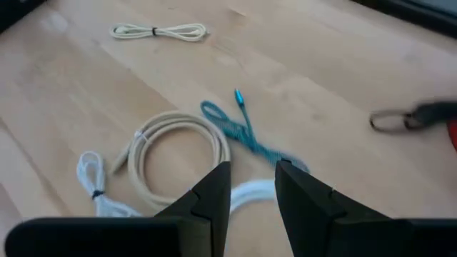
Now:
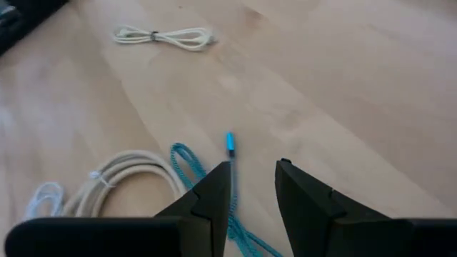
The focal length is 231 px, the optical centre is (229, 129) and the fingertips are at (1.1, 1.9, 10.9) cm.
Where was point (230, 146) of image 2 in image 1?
[241, 99]
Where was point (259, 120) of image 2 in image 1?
[256, 82]
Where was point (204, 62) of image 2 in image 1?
[203, 49]
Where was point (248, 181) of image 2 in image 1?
[257, 119]
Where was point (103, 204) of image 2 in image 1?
[145, 159]
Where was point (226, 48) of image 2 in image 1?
[219, 39]
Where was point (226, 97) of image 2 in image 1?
[228, 71]
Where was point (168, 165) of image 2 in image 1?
[200, 118]
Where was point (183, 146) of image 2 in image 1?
[209, 102]
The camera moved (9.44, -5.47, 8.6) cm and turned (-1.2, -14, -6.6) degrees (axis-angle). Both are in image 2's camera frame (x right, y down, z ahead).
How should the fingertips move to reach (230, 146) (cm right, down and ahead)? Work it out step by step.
Match in image 1: (241, 99)
Lens distortion: small
Without the rotation = (241, 99) rotated by (1.2, 14, 6.6) degrees = (303, 98)
Disparity in x = 303 − 230 = 73 px
Pixels from centre = 303 − 229 = 74 px
Depth = (focal length × move right − pixels from centre × move ahead) / disparity = (231 × 9.44 − 74 × 8.6) / 73 = (2180.64 − 636.4) / 73 = 1544.24 / 73 = 21.2 cm
Right of the camera = (x − centre x) × depth / focal length = (230 − 229) × 21.2 / 231 = 0.1 cm
Down from the camera = (y − centre y) × depth / focal length = (146 − 129) × 21.2 / 231 = 1.6 cm
From the fingertips = (right, down, depth) − fingertips = (0.1, 1.6, 21.2) − (1.1, 1.9, 10.9) = (-1.0, -0.3, 10.3) cm
Would the fingertips close on that exact spot? no
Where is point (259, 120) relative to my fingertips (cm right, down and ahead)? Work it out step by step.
Match in image 1: (256, 82)
Lens distortion: small
Without the rotation = (256, 82) rotated by (1.2, 14, 6.6) degrees = (322, 81)
Disparity in x = 322 − 259 = 63 px
Pixels from centre = 322 − 229 = 93 px
Depth = (focal length × move right − pixels from centre × move ahead) / disparity = (231 × 9.44 − 93 × 8.6) / 63 = (2180.64 − 799.8) / 63 = 1380.84 / 63 = 21.9 cm
Right of the camera = (x − centre x) × depth / focal length = (259 − 229) × 21.9 / 231 = 2.8 cm
Down from the camera = (y − centre y) × depth / focal length = (120 − 129) × 21.9 / 231 = -0.9 cm
From the fingertips = (right, down, depth) − fingertips = (2.8, -0.9, 21.9) − (1.1, 1.9, 10.9) = (1.7, -2.8, 11.0) cm
Would the fingertips close on that exact spot? no
